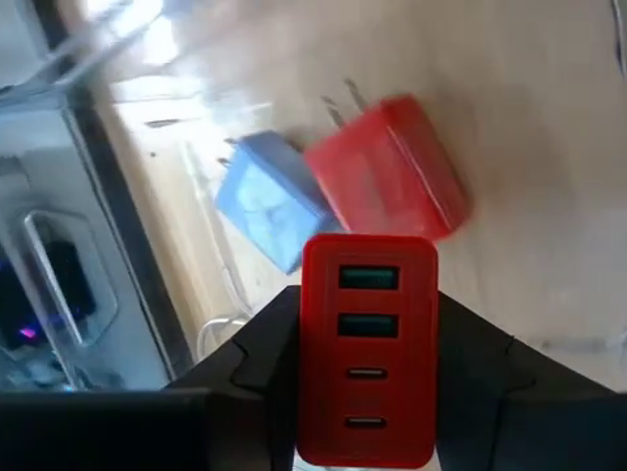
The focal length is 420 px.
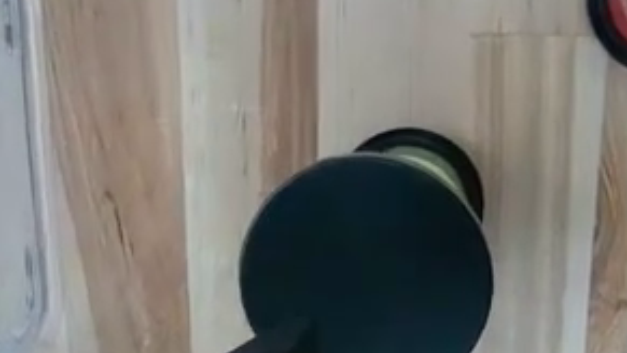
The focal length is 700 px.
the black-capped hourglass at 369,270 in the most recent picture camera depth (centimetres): 12.5
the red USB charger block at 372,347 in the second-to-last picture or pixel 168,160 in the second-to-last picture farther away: pixel 168,160 in the second-to-last picture
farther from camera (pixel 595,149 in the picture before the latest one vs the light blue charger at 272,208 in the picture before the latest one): light blue charger at 272,208 in the picture before the latest one
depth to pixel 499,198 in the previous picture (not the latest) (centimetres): 16.3
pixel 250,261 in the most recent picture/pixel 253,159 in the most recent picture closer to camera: pixel 250,261 in the most recent picture
